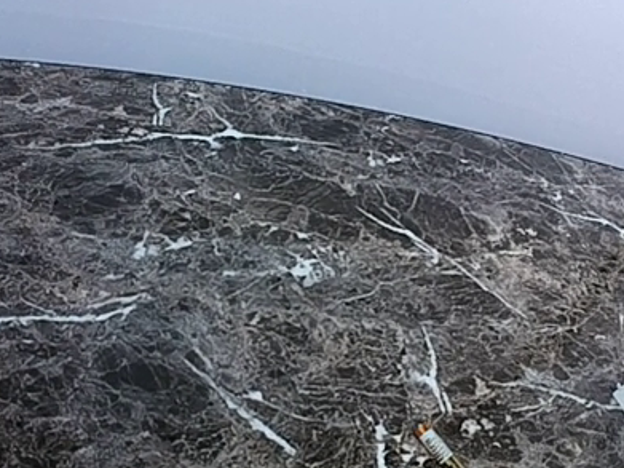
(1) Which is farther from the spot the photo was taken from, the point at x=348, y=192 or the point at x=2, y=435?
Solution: point at x=348, y=192
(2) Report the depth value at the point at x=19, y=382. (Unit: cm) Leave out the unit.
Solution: 26.6
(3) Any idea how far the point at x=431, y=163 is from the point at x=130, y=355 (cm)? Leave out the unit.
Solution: 37.0
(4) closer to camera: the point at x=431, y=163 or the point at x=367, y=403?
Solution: point at x=367, y=403
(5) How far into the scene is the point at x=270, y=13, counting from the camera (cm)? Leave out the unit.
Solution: 52.8
